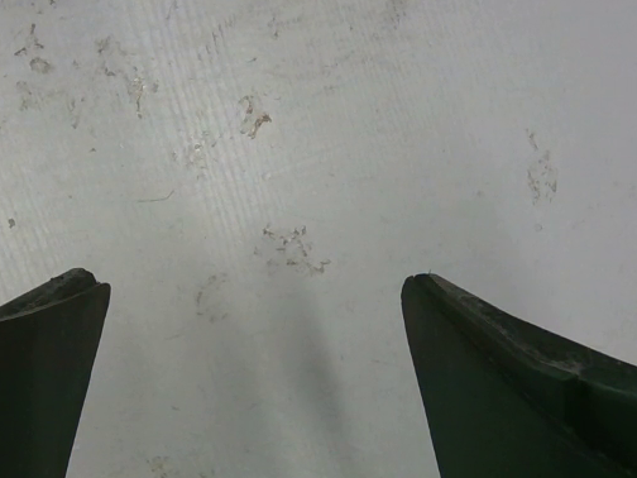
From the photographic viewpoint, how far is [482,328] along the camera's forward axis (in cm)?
10.6

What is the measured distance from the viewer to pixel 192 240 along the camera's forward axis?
0.268 meters

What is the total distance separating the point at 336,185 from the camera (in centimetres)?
28.4

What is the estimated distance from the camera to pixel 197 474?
0.898 feet

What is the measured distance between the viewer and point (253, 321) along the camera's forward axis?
0.277 m

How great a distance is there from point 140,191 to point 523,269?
0.208 meters

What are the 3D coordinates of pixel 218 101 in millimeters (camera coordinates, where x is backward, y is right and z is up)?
(-268, -50, 68)

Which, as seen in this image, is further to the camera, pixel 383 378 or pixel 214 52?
pixel 383 378

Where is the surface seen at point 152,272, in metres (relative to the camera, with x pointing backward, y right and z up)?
(-0.264, -0.082, -0.016)

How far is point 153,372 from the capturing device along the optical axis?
0.874ft

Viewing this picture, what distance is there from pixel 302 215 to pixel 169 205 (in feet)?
0.219

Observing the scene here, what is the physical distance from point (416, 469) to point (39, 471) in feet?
0.778

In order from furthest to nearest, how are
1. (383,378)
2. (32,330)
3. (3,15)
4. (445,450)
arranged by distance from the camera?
(383,378) → (3,15) → (445,450) → (32,330)

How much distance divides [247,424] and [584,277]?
20.1cm

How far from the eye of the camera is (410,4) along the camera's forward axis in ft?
0.950

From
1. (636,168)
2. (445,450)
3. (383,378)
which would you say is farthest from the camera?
(636,168)

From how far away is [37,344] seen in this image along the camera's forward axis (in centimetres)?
10.1

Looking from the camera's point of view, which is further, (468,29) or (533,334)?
(468,29)

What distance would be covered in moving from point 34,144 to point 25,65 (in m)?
0.038

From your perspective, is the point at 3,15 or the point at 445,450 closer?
the point at 445,450

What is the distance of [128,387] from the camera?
264 mm

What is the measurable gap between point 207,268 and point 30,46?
137mm

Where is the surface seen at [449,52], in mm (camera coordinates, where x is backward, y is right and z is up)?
(-296, 69, 99)
